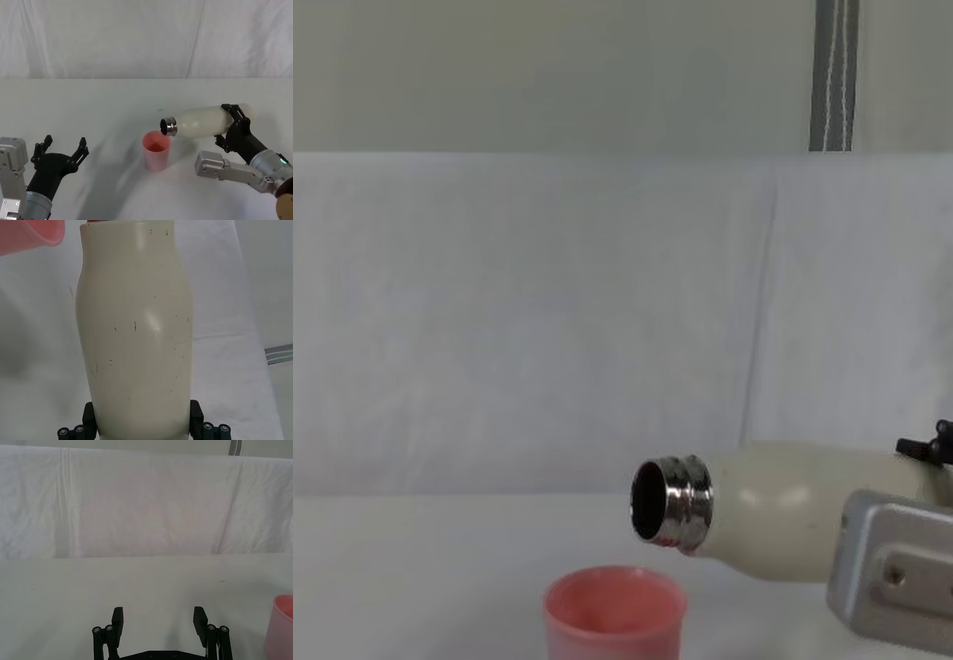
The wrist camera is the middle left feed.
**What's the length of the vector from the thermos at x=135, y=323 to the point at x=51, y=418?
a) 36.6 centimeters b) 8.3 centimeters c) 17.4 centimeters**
c

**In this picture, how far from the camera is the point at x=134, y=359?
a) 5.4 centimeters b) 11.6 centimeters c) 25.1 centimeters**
b

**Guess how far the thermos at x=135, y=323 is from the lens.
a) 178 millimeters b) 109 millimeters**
b

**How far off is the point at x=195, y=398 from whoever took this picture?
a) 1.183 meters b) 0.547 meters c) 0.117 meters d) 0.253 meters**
b

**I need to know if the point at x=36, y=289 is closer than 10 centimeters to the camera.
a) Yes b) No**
b

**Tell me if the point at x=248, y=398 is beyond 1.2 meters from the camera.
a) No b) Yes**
a

